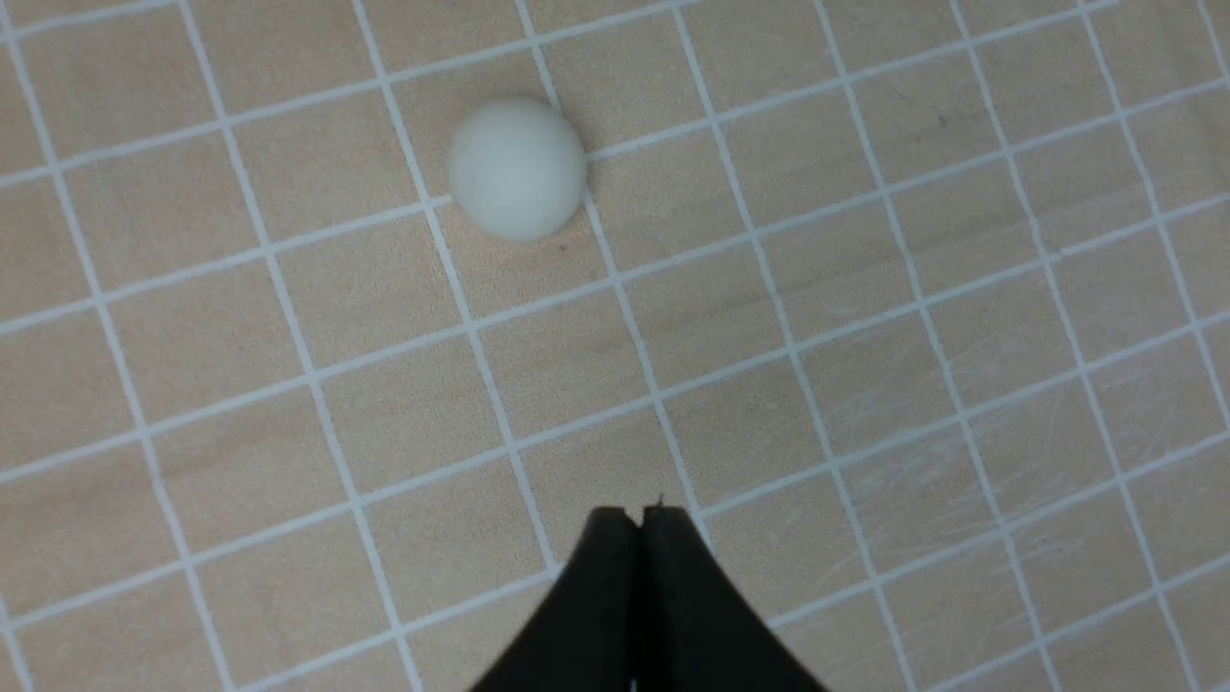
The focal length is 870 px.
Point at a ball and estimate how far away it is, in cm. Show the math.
Pixel: (518, 168)
Opposite edges: (475, 110), (561, 228)
Apparent size = sqrt((561 - 475)**2 + (228 - 110)**2) = 146 px
True size ~ 4.0 cm
Depth = focal length * true size / apparent size = 870 * 4.0 / 146 = 23.8 cm
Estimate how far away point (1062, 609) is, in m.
0.291
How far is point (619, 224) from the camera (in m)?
0.274
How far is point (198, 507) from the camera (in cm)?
24.6
